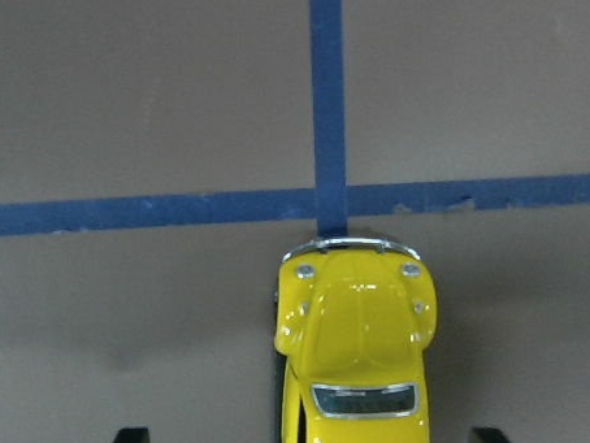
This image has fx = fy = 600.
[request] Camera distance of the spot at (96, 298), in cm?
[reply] 18.8 cm
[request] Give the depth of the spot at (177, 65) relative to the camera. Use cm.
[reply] 18.2 cm
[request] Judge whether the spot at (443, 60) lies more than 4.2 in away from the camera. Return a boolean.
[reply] True
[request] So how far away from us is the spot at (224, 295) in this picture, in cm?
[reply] 19.3 cm
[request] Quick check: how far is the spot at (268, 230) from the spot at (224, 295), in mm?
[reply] 25 mm
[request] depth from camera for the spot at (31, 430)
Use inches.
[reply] 7.5 in
